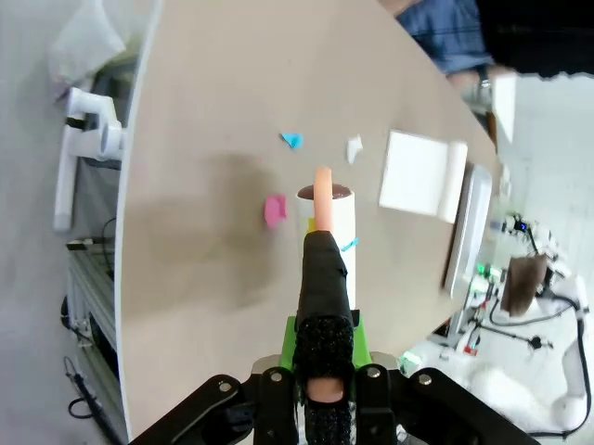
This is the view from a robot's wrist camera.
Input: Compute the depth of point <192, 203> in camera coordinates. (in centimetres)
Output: 24.5 cm
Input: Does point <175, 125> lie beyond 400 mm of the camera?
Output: no
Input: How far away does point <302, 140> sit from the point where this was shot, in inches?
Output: 12.5 in
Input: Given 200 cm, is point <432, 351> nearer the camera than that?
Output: yes
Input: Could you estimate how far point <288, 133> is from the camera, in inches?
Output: 11.9 in
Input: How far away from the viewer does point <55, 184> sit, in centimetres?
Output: 78.0 cm
